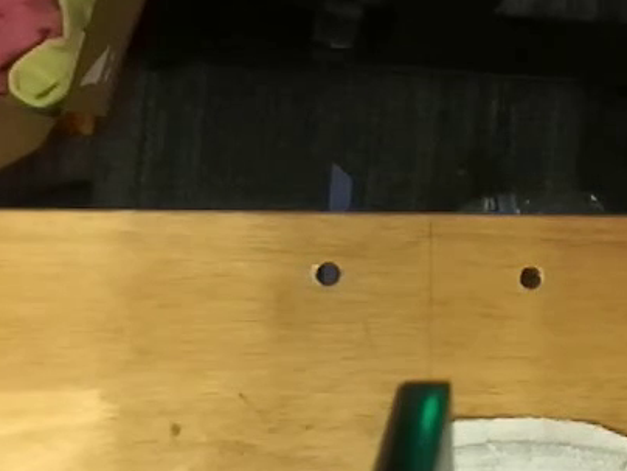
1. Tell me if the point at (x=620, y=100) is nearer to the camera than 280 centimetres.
Yes
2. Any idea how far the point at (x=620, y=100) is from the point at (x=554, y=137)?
9.7 centimetres
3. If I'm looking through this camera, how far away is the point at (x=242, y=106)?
137.0 centimetres
